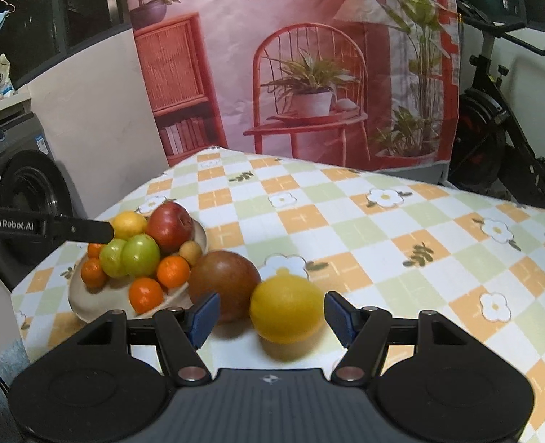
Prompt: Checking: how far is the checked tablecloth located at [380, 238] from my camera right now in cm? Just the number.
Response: 30.1

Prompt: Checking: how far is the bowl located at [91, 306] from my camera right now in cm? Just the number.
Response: 25.2

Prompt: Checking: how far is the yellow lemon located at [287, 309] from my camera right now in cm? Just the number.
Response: 18.4

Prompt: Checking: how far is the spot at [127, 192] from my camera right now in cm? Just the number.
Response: 117.0

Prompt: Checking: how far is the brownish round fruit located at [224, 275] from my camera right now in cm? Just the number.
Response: 21.0

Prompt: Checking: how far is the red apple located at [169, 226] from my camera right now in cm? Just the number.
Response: 28.5

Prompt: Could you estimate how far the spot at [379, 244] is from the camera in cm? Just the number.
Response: 29.2

